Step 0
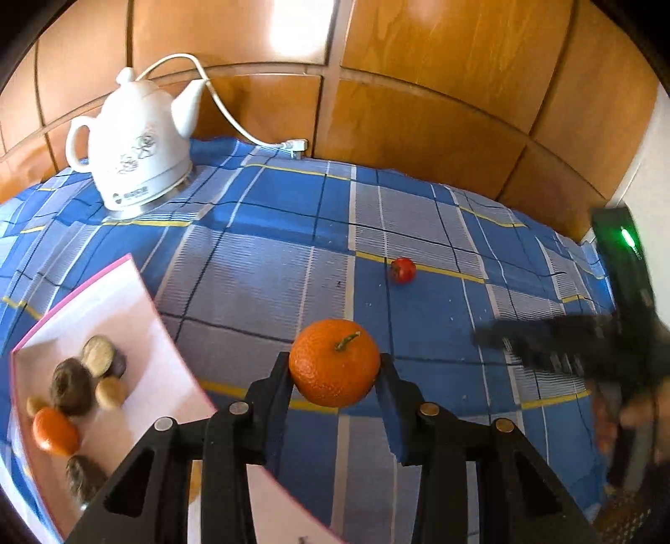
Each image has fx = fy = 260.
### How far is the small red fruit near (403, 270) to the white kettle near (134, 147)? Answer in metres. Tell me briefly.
Approximately 0.332 m.

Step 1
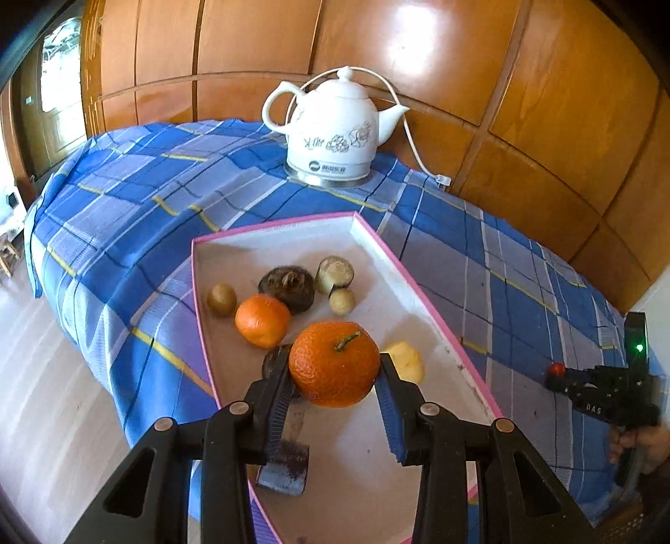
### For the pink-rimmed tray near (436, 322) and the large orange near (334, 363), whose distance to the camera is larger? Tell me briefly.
The pink-rimmed tray is further.

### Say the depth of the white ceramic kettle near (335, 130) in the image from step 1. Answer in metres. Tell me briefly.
Close to 0.321 m.

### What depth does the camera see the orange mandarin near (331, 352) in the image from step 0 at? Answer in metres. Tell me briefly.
Roughly 0.101 m.

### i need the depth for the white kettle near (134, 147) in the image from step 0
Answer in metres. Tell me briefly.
About 0.193 m.

